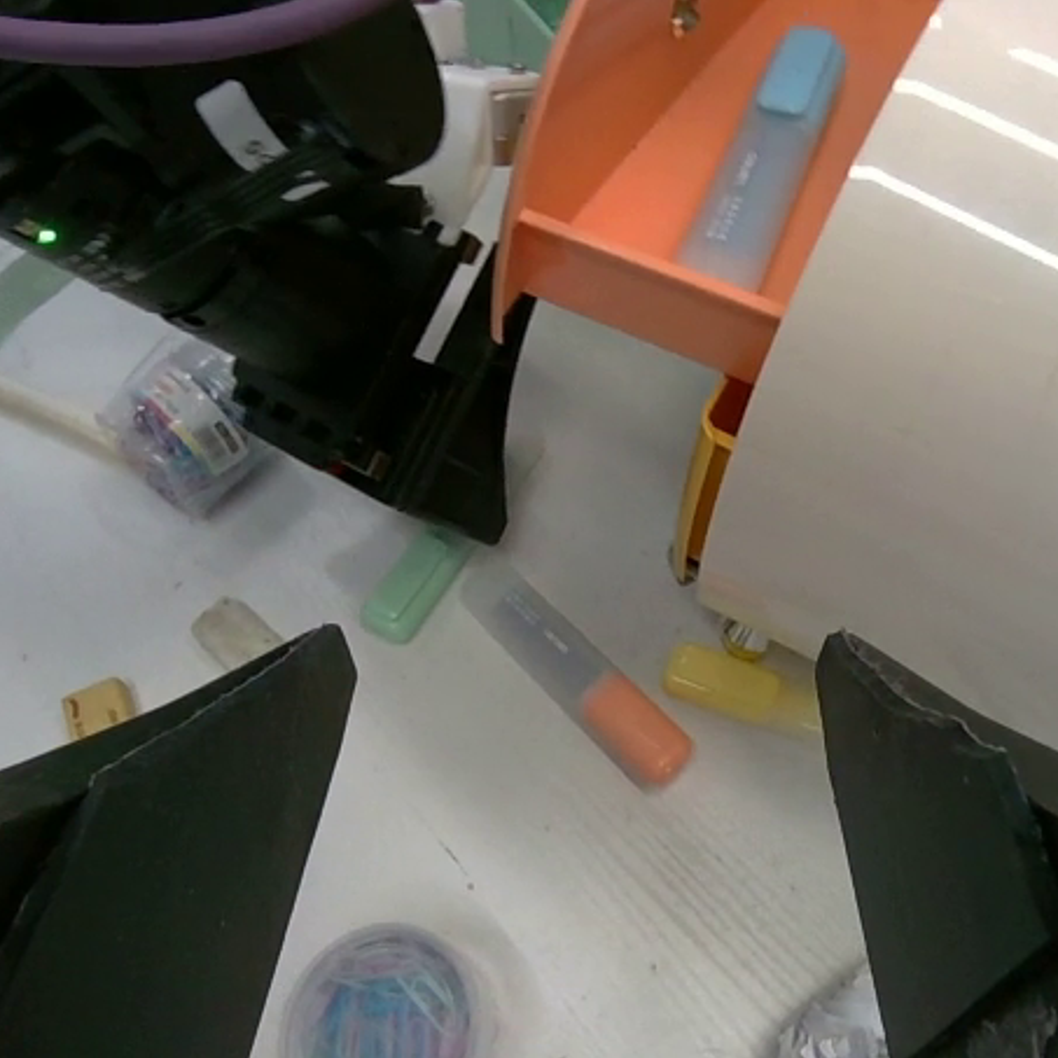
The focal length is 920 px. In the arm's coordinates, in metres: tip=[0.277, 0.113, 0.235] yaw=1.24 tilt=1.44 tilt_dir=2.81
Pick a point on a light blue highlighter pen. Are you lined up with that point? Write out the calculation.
Light blue highlighter pen: pixel (743, 213)
Where the gripper would land if it went straight down: (585, 909)
Gap right in the image ~ 0.037 m
Gap up in the image ~ 0.138 m
Image right, in the arm's axes = (cos(yaw), sin(yaw)) = (cos(1.24), sin(1.24)) = (0.325, 0.946)
Image up, in the arm's axes = (-sin(yaw), cos(yaw)) = (-0.946, 0.325)
Move = gap right * image right + gap up * image up = 0.037 * (0.325, 0.946) + 0.138 * (-0.946, 0.325) = (-0.119, 0.080) m
Goal = tip + move = (0.277, 0.113) + (-0.119, 0.080) = (0.158, 0.193) m
Distance to move = sqrt((-0.119)**2 + 0.080**2) = 0.143 m
Lined up (within 0.02 m)? 0.143 >= 0.02, so no
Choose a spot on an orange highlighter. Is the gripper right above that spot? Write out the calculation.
Orange highlighter: pixel (571, 669)
Where the gripper would land if it went straight down: (585, 909)
Gap right in the image ~ -0.009 m
Gap up in the image ~ 0.095 m
Image right, in the arm's axes = (cos(yaw), sin(yaw)) = (cos(1.24), sin(1.24)) = (0.325, 0.946)
Image up, in the arm's axes = (-sin(yaw), cos(yaw)) = (-0.946, 0.325)
Move = gap right * image right + gap up * image up = -0.009 * (0.325, 0.946) + 0.095 * (-0.946, 0.325) = (-0.093, 0.022) m
Goal = tip + move = (0.277, 0.113) + (-0.093, 0.022) = (0.184, 0.135) m
Distance to move = sqrt((-0.093)**2 + 0.022**2) = 0.096 m
Lined up (within 0.02 m)? 0.096 >= 0.02, so no
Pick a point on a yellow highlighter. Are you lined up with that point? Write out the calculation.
Yellow highlighter: pixel (706, 678)
Where the gripper would land if it went straight down: (585, 909)
Gap right in the image ~ 0.046 m
Gap up in the image ~ 0.085 m
Image right, in the arm's axes = (cos(yaw), sin(yaw)) = (cos(1.24), sin(1.24)) = (0.325, 0.946)
Image up, in the arm's axes = (-sin(yaw), cos(yaw)) = (-0.946, 0.325)
Move = gap right * image right + gap up * image up = 0.046 * (0.325, 0.946) + 0.085 * (-0.946, 0.325) = (-0.065, 0.071) m
Goal = tip + move = (0.277, 0.113) + (-0.065, 0.071) = (0.212, 0.184) m
Distance to move = sqrt((-0.065)**2 + 0.071**2) = 0.096 m
Lined up (within 0.02 m)? 0.096 >= 0.02, so no
